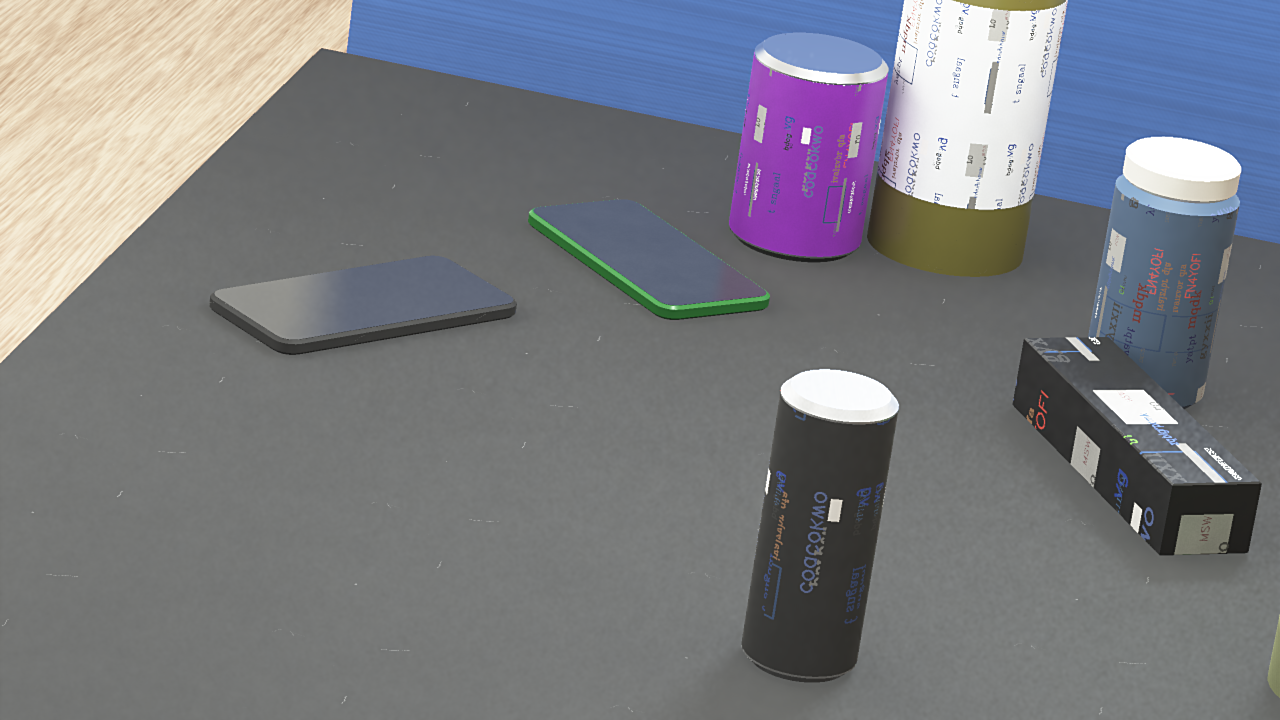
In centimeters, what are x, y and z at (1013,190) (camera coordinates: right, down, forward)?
(20.5, -9.3, 274.8)

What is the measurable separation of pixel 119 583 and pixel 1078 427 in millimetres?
531

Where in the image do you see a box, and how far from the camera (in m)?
(1137,446), 2.459 m

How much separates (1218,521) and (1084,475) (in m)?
0.096

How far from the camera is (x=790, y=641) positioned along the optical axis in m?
2.240

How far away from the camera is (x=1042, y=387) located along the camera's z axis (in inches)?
100.63

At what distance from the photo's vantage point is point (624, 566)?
7.682 feet

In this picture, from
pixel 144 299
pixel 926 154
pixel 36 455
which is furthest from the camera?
pixel 926 154

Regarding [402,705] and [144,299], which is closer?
[402,705]

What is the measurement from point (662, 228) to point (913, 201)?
13.9 centimetres

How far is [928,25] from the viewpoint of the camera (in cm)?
271.6

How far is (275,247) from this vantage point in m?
2.660

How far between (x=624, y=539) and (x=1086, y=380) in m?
0.293

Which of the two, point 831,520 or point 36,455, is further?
point 36,455

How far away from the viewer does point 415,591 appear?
7.499 feet

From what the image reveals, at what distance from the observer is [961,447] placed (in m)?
2.530

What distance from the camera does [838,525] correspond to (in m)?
2.218

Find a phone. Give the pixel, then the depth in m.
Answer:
[362, 304], 2.579 m

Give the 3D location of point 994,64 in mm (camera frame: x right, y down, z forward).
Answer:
(192, -160, 2710)
